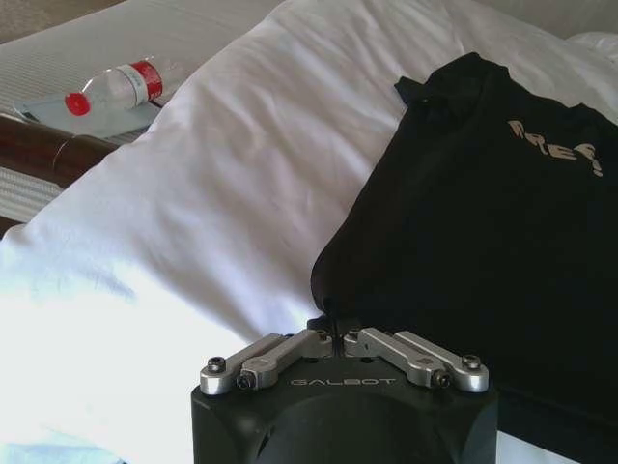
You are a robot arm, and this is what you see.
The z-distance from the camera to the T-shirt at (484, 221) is 366mm.
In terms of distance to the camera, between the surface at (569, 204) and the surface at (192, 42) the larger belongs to the surface at (192, 42).
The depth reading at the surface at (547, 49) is 1136mm.
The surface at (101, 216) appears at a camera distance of 241mm.
